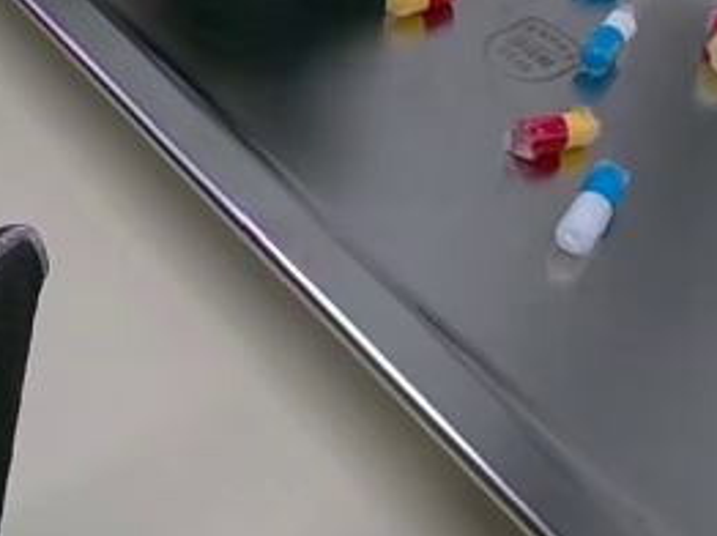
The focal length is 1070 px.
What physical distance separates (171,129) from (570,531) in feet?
0.31

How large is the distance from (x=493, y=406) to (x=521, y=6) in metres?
0.14

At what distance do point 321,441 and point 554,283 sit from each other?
5.6cm

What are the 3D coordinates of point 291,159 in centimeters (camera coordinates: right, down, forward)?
(-1.4, -2.2, 21.6)

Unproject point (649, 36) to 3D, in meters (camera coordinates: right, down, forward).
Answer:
(0.071, -0.056, 0.258)

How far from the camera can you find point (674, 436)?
6.97 inches

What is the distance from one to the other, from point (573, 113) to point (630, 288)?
0.142ft

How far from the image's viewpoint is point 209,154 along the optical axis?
0.18 metres

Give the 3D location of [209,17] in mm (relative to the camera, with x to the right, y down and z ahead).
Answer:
(-36, -59, 248)

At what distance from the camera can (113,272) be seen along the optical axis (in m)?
0.20

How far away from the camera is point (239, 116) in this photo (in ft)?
0.74

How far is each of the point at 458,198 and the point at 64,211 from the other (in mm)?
78

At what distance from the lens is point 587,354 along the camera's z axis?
0.19 metres

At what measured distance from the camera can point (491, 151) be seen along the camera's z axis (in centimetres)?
22.5

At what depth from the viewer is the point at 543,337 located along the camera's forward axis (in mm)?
191

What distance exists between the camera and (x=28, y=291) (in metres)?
0.10

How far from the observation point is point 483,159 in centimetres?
22.3
